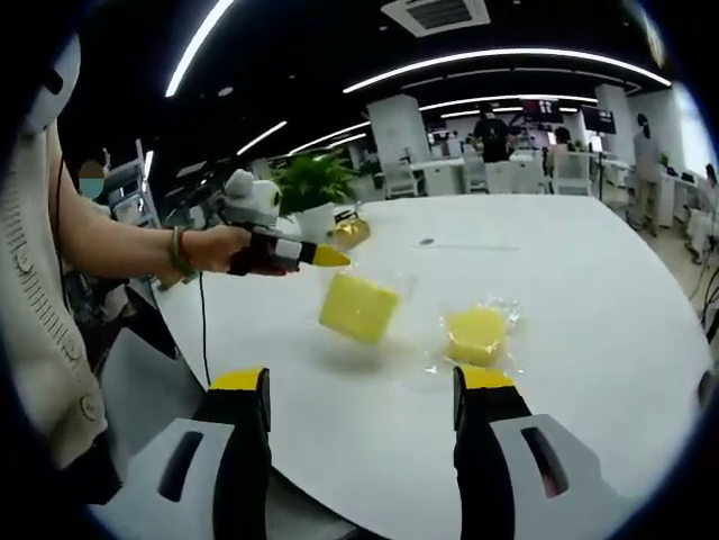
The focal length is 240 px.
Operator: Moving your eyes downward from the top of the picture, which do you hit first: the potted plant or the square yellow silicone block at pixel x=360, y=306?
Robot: the potted plant
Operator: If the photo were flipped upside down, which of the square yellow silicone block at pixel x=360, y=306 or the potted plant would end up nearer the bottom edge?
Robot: the potted plant
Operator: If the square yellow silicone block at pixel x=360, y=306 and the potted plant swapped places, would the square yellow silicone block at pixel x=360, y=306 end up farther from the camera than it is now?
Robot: yes
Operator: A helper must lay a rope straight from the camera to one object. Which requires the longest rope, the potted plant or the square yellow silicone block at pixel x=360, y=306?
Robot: the potted plant
